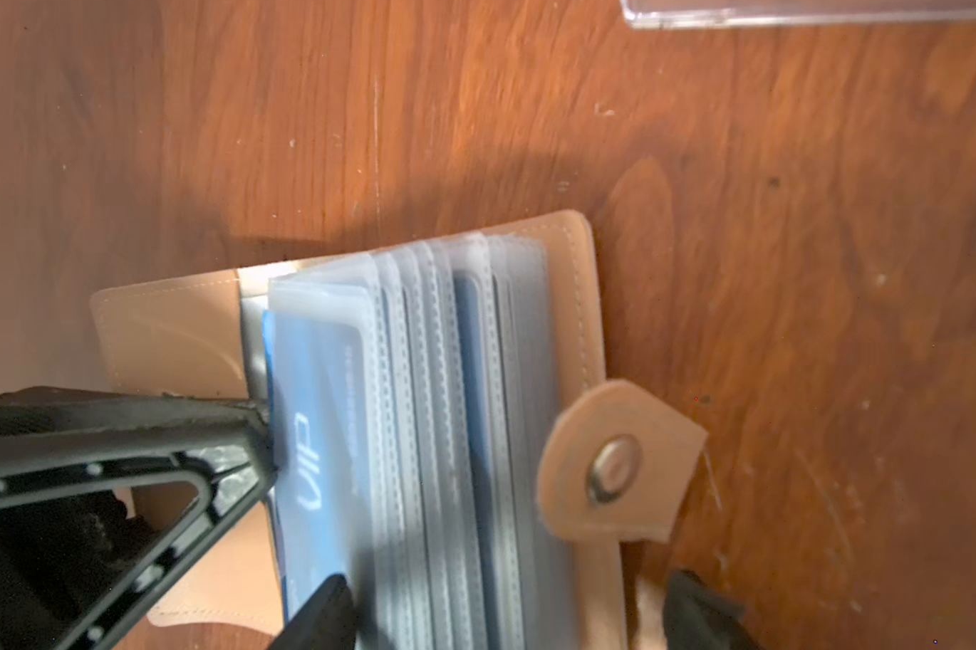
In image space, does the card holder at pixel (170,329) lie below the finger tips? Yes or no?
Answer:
No.
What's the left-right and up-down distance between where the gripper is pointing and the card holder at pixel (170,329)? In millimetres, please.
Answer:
Left 116 mm and up 17 mm.
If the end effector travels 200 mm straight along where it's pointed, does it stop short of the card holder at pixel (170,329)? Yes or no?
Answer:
No.
